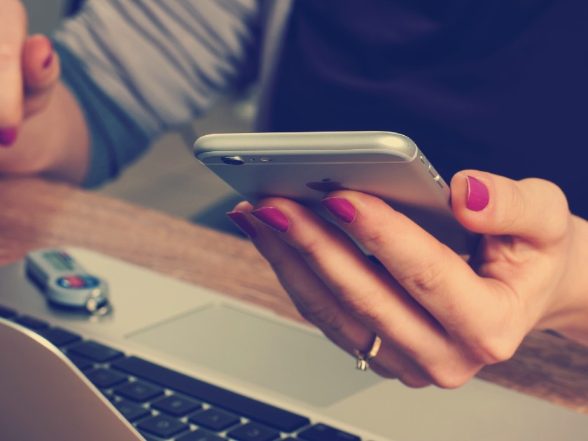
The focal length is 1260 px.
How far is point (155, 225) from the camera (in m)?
0.645
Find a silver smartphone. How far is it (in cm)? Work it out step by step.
Position in the image: (337, 169)
Endpoints: (196, 144), (448, 194)
Span in the image = sqrt((448 - 196)**2 + (194 - 144)**2) = 257 px
Actual span ~ 7.7 cm
Depth = focal length * actual span / span in the image = 1260 * 7.7 / 257 = 37.8 cm
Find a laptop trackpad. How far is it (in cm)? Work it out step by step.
Position in the image: (260, 353)
Endpoints: (134, 332), (378, 381)
Span in the image = sqrt((378 - 134)**2 + (381 - 332)**2) = 249 px
Actual span ~ 9.7 cm
Depth = focal length * actual span / span in the image = 1260 * 9.7 / 249 = 49.1 cm
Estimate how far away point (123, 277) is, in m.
0.552
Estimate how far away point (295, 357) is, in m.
0.489
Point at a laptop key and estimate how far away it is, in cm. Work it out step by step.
Position in the image: (213, 394)
Endpoints: (116, 360), (304, 425)
Span in the image = sqrt((304 - 116)**2 + (425 - 360)**2) = 199 px
Actual span ~ 7.0 cm
Depth = focal length * actual span / span in the image = 1260 * 7.0 / 199 = 44.3 cm
